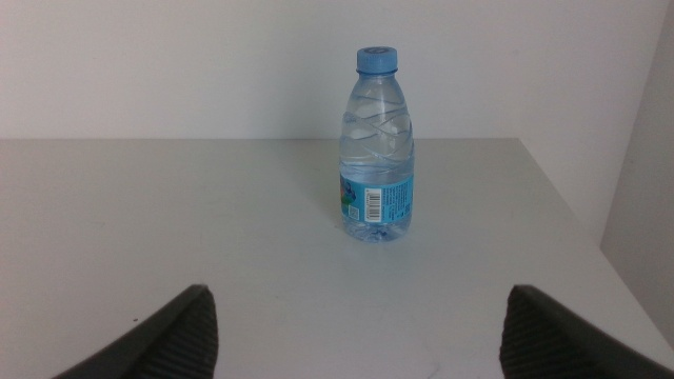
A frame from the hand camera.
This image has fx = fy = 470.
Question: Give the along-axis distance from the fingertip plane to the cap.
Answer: 26.0 cm

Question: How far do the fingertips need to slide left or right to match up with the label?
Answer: right 2.6 cm

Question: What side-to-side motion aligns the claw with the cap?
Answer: right 2.3 cm

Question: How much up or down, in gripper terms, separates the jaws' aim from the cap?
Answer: up 4.3 cm

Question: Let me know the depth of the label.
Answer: 38.3 cm

